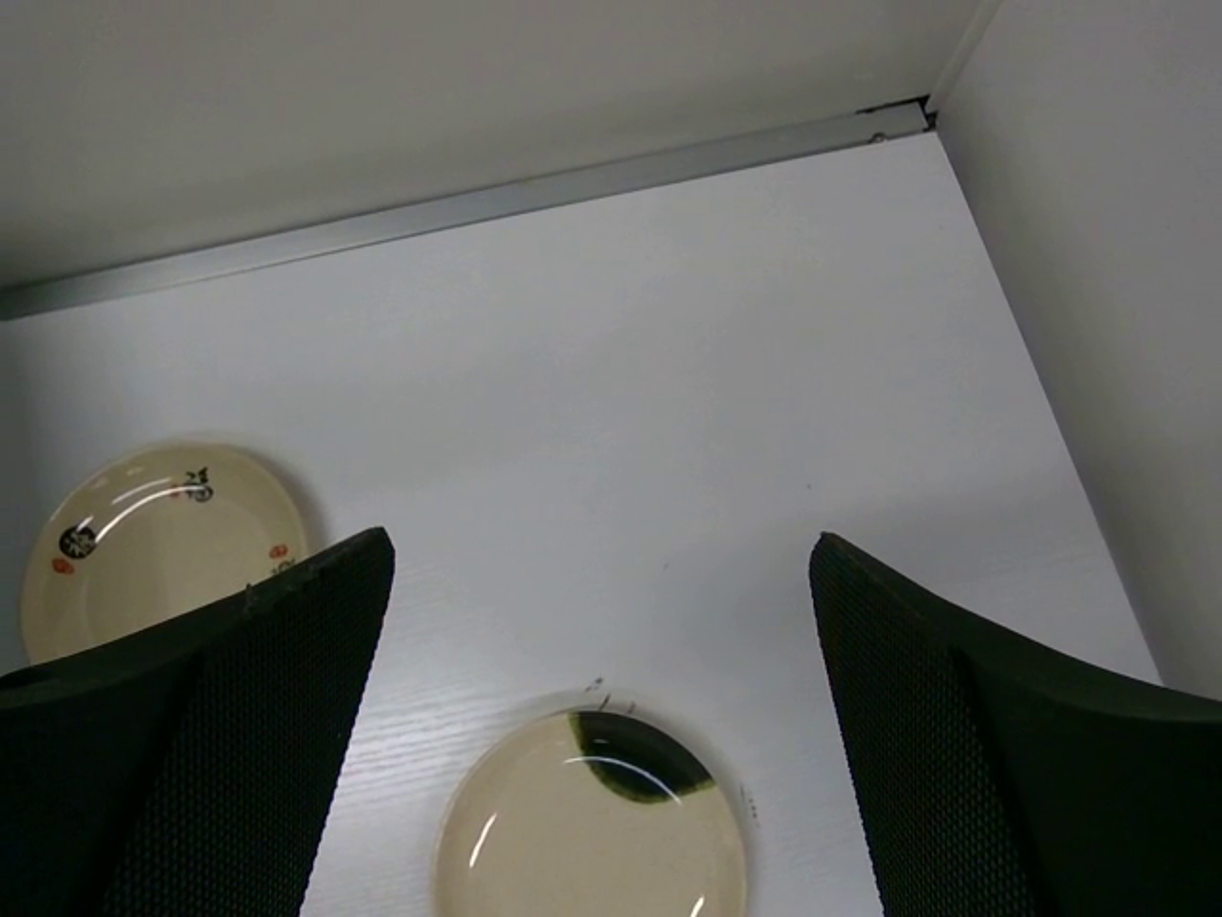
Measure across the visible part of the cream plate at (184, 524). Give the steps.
True span ≈ 14.0 cm
Opposite edges: (24, 585), (282, 485)
Span in pixels = sqrt((282 - 24)^2 + (585 - 485)^2) = 277 px
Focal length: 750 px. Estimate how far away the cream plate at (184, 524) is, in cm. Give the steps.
Distance = focal length * true span / span in pixels = 750 * 14.0 / 277 = 37.9 cm
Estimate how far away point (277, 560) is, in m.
0.406
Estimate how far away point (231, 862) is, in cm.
9.1
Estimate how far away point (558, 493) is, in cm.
42.1
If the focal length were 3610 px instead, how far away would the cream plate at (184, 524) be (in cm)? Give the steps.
Distance = focal length * true span / span in pixels = 3610 * 14.0 / 277 = 182.5 cm
